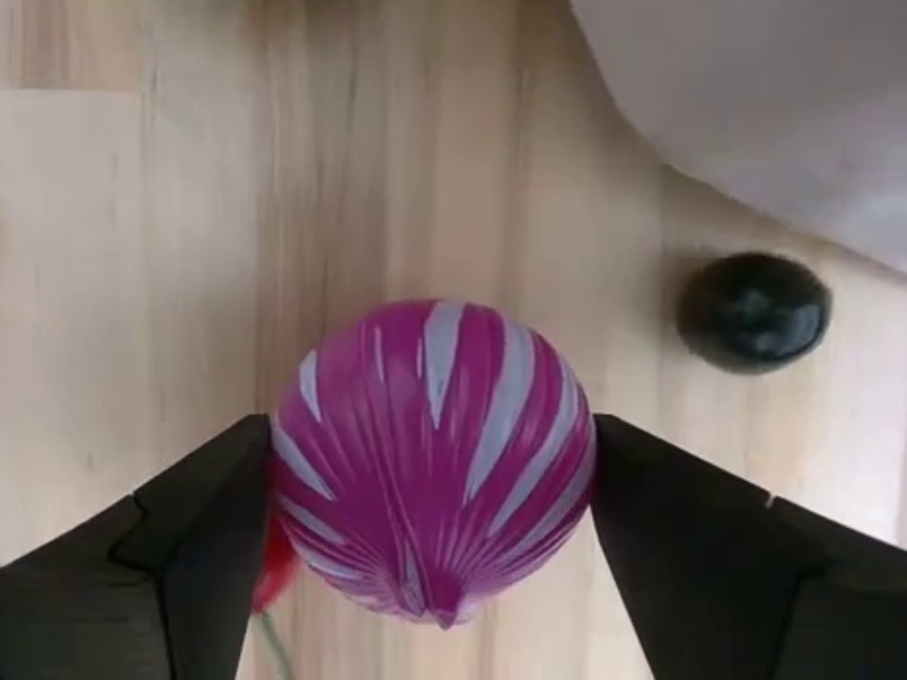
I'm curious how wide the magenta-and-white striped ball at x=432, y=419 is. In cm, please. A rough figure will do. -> 5 cm.
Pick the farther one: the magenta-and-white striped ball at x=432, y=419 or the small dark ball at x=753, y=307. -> The small dark ball.
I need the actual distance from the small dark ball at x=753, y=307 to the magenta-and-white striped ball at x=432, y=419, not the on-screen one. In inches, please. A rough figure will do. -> 3 in.
